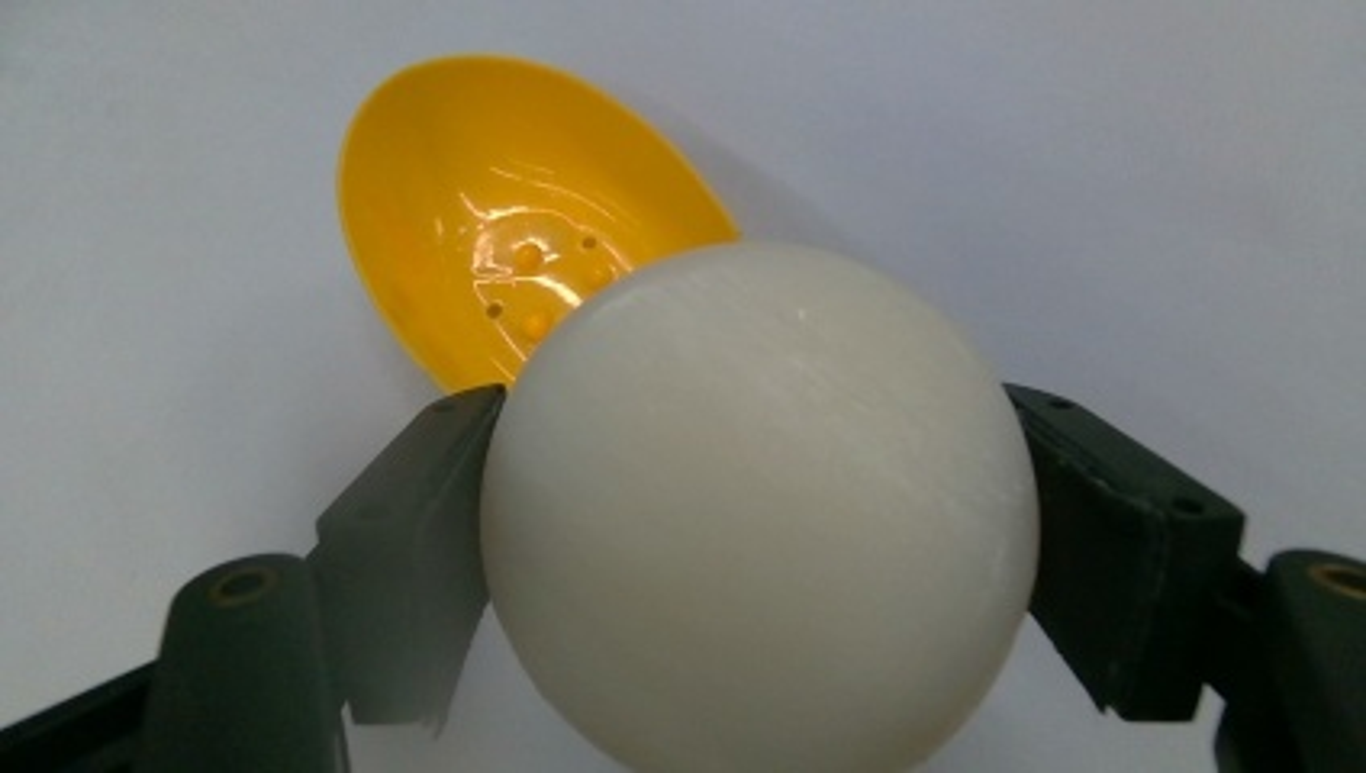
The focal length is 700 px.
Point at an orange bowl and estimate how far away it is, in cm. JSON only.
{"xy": [497, 243], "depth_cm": 18.9}
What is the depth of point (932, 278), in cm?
20.7
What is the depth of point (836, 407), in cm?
7.5
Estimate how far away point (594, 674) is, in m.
0.076
